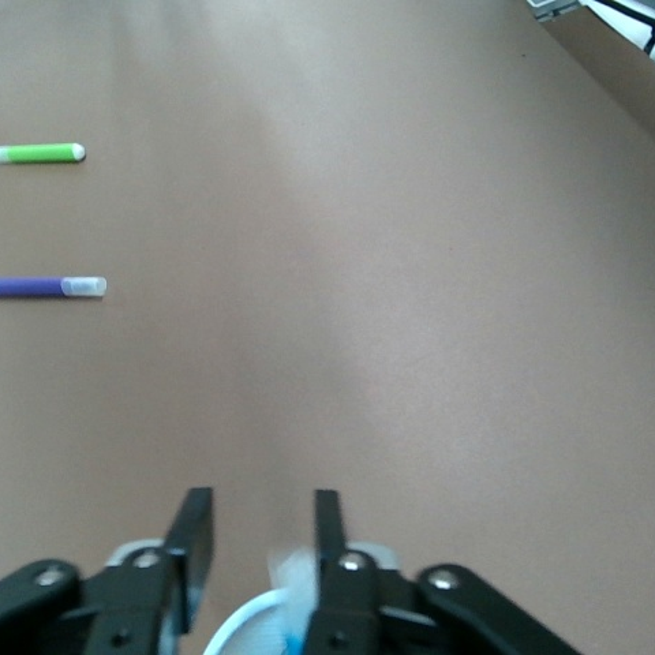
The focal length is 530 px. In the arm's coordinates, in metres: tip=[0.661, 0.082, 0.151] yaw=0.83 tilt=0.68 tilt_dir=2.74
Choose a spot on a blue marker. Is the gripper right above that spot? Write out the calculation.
Blue marker: at (295, 601)
Going straight down, the gripper lands at: (350, 568)
Error right in the picture ≈ -0.004 m
Error up in the picture ≈ -0.020 m
Picture right, in the arm's axes = (cos(yaw), sin(yaw)) = (cos(0.83), sin(0.83)) = (0.675, 0.738)
Picture up, in the arm's axes = (-sin(yaw), cos(yaw)) = (-0.738, 0.675)
Move = error right × picture right + error up × picture up = -0.004 × (0.675, 0.738) + (-0.020) × (-0.738, 0.675) = (0.012, -0.016) m
Goal = tip + move = (0.661, 0.082) + (0.012, -0.016) = (0.673, 0.066) m
Distance to move = √(0.012² + (-0.016)²) = 0.02000 m
Lined up (within 0.02 m)? 0.02000 ≥ 0.02, so no
